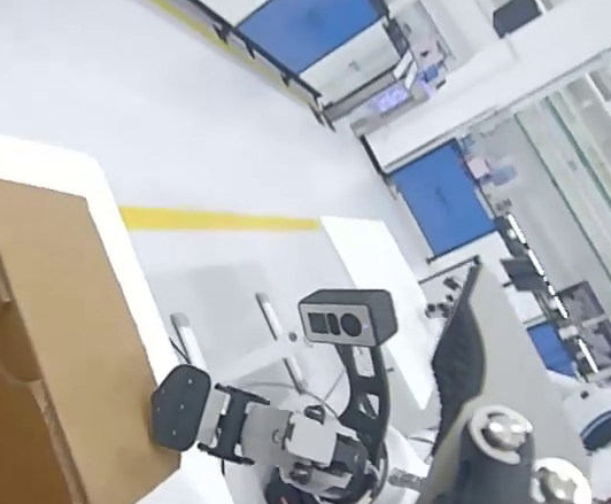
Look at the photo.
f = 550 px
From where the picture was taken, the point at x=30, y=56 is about 6 ft away.
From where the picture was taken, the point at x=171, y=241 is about 7 ft away.
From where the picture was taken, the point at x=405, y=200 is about 22 ft away.
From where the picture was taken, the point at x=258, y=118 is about 14 ft away.
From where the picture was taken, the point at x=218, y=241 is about 9 ft away.
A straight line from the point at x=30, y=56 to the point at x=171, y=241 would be 3 ft long.
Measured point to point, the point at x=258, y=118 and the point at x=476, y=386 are 14 ft apart.
